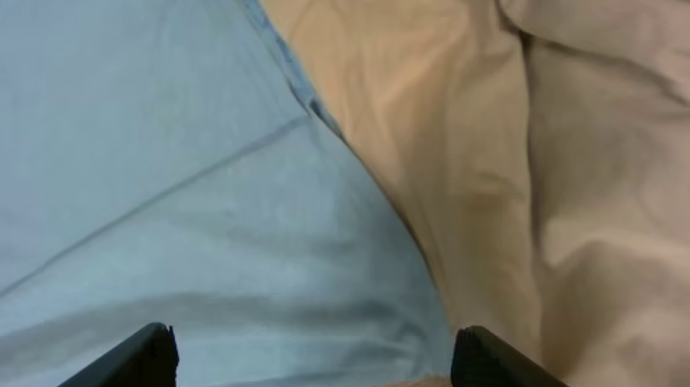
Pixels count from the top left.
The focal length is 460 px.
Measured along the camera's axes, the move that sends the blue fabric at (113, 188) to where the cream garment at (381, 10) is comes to 14.4 cm to the right, 8.1 cm up and 5.3 cm back.
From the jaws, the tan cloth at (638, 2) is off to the right as seen in the photo.
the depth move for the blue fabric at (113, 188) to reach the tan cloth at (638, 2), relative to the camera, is closer
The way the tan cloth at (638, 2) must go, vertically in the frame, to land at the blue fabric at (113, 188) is down.
